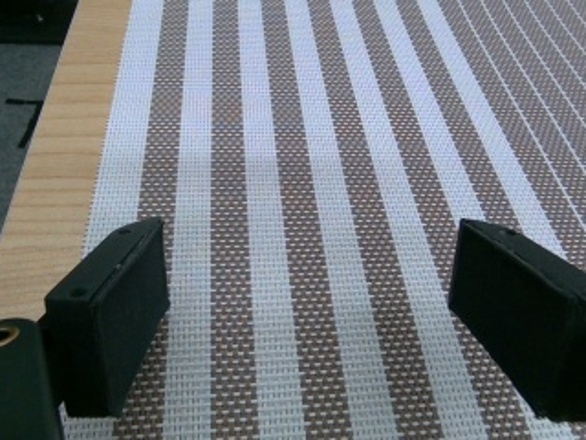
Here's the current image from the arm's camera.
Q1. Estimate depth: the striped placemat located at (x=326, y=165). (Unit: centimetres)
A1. ~14.0 cm

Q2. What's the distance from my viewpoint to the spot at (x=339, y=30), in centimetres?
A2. ~18.3 cm

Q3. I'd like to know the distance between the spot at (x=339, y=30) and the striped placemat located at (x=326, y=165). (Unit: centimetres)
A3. ~8.2 cm

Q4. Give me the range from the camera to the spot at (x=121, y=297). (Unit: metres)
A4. ~0.070 m

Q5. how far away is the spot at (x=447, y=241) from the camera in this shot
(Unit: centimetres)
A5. ~12.9 cm

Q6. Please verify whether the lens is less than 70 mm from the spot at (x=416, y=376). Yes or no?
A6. no

